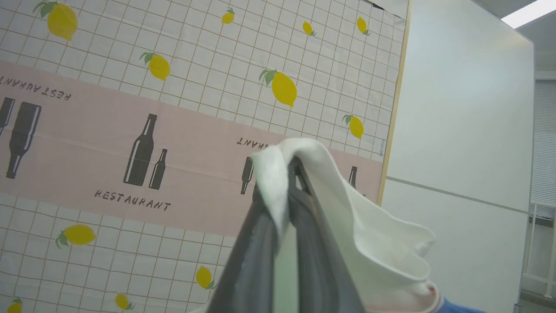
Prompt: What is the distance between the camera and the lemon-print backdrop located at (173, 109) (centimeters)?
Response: 50.0 cm.

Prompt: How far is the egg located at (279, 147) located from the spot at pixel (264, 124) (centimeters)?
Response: Egg not visible.

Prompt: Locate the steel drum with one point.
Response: Not found.

